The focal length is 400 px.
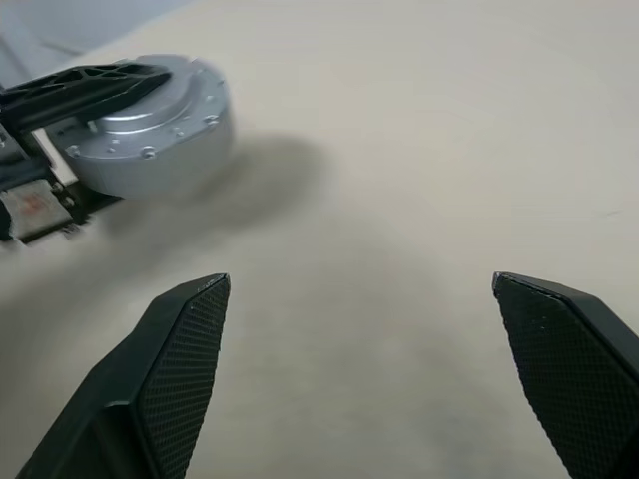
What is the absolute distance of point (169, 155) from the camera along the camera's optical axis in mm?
175

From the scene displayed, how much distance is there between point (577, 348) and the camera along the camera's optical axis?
7.0 centimetres

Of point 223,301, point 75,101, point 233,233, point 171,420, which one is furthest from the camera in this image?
point 233,233

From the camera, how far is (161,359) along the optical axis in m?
0.06

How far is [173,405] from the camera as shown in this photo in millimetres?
67

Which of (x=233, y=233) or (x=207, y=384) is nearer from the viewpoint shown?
(x=207, y=384)

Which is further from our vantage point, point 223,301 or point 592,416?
point 223,301

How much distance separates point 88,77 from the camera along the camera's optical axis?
177 mm

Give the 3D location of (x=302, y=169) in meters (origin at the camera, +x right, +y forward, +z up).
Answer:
(-0.008, 0.258, 0.046)

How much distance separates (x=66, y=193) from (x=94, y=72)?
5.9cm

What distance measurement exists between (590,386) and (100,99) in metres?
0.20

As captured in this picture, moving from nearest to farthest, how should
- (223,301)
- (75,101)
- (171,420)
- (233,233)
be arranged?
1. (171,420)
2. (223,301)
3. (75,101)
4. (233,233)

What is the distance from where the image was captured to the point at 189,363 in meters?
0.07

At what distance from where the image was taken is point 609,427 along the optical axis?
6.3cm

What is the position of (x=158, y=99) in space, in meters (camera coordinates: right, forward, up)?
(-0.073, 0.183, 0.065)

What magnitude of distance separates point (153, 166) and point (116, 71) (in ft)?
0.18

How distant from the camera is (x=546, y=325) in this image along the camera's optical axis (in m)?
0.08

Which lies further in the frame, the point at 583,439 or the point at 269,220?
the point at 269,220

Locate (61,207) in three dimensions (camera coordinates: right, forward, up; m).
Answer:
(-0.119, 0.184, 0.015)

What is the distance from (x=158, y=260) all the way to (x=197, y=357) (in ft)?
0.55

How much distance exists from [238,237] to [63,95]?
0.352 ft

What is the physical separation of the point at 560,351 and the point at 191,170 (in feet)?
0.54

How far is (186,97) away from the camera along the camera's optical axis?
18.7 cm
